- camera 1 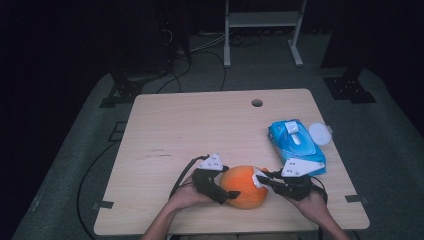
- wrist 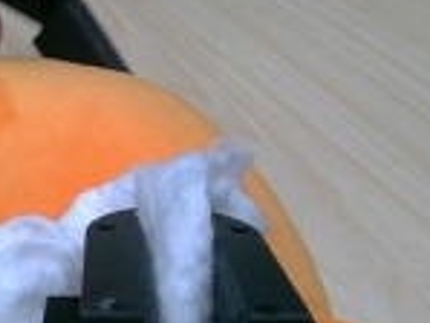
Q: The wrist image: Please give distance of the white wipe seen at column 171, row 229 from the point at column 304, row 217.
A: 18.5 cm
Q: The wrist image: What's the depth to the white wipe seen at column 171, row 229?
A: 9.3 cm
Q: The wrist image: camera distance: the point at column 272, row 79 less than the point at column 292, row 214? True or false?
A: False
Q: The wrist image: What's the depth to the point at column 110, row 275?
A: 7.9 cm
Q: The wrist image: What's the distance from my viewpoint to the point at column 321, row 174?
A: 29.5 cm
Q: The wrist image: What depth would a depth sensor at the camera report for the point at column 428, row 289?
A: 25.3 cm
